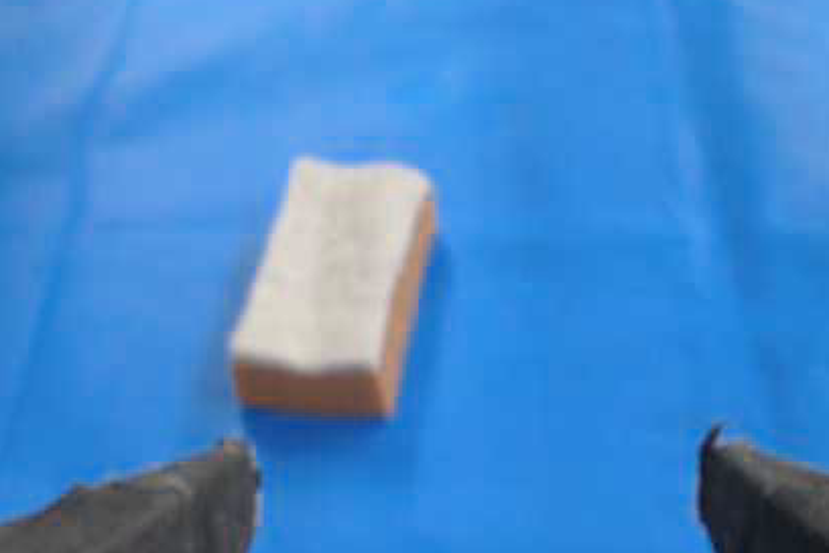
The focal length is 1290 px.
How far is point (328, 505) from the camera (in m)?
0.455
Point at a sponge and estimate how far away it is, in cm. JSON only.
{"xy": [324, 332], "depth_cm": 46.4}
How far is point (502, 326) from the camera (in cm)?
50.5
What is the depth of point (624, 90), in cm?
59.6
